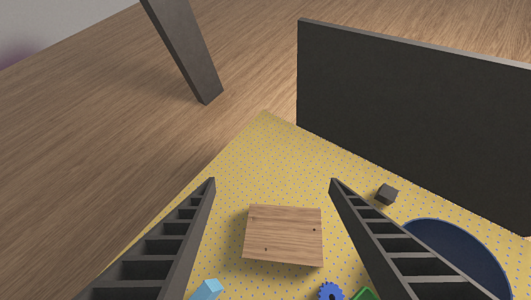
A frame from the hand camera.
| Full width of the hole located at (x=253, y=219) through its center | 0.011 m |
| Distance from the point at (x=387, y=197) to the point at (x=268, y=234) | 0.274 m |
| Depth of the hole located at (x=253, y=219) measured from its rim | 0.003 m |
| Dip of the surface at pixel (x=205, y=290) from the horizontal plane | 0° |
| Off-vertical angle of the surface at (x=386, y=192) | 90° |
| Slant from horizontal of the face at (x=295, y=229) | 0° |
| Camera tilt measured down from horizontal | 57° |
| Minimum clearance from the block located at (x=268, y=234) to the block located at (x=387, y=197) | 0.133 m |
